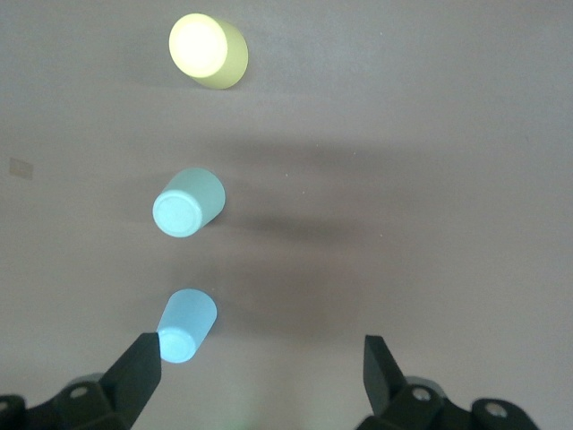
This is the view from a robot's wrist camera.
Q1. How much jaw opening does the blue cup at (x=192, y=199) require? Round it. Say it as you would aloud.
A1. seven centimetres

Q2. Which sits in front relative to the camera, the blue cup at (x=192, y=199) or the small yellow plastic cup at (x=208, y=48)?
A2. the small yellow plastic cup

